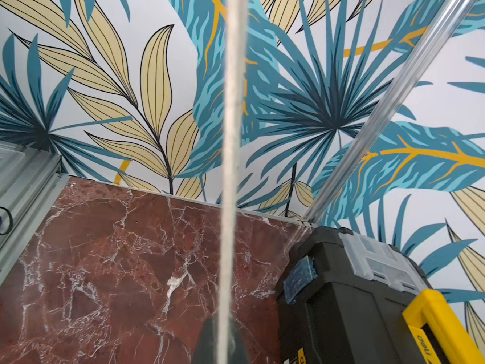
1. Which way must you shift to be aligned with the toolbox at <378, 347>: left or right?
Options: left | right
right
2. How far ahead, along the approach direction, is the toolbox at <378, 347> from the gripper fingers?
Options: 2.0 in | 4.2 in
4.2 in
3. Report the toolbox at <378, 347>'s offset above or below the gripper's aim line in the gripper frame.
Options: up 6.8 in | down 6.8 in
down 6.8 in
